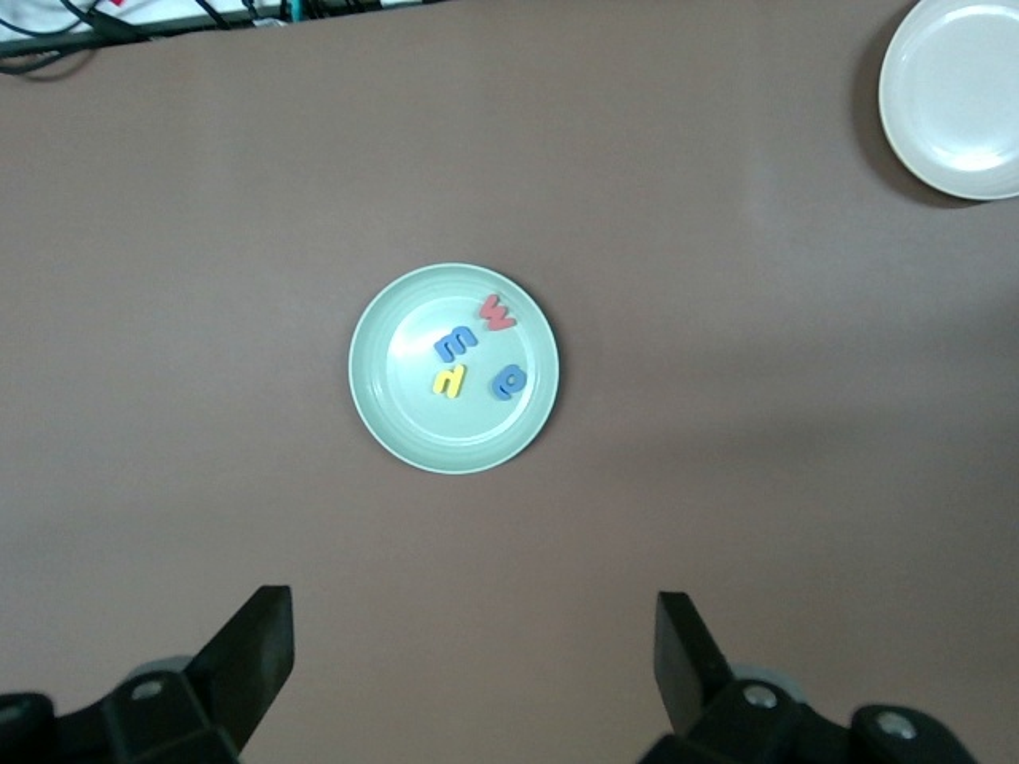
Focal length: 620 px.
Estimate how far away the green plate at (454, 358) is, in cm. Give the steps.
Real span ≈ 20.0 cm
Edge pixels: (349, 369), (558, 369)
Span in pixels = 558 - 349 = 209 px
Distance = focal length × real span / span in pixels = 620 × 20.0 / 209 = 59.3 cm
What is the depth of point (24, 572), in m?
0.650
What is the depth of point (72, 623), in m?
0.653
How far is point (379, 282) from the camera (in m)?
0.607
